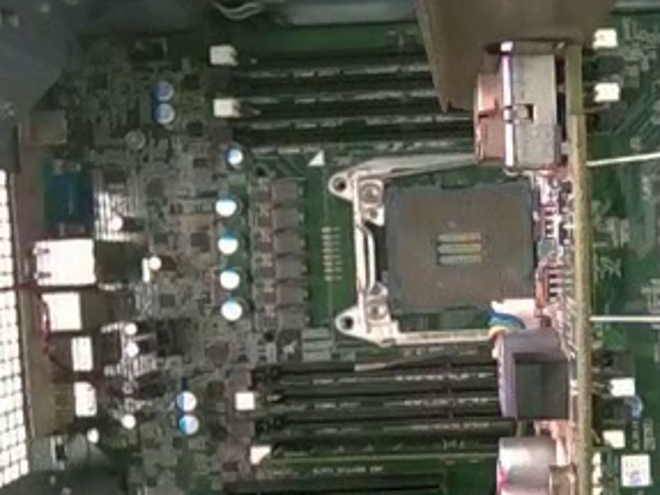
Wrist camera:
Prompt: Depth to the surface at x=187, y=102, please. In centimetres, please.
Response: 38.1cm

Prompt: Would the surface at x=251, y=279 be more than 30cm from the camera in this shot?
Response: yes

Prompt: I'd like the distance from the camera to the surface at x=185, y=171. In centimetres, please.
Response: 38.2cm

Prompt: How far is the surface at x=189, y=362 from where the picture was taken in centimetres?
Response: 38.1cm

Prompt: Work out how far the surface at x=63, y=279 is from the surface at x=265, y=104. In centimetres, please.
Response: 10.2cm

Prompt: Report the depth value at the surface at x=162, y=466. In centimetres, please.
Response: 38.2cm

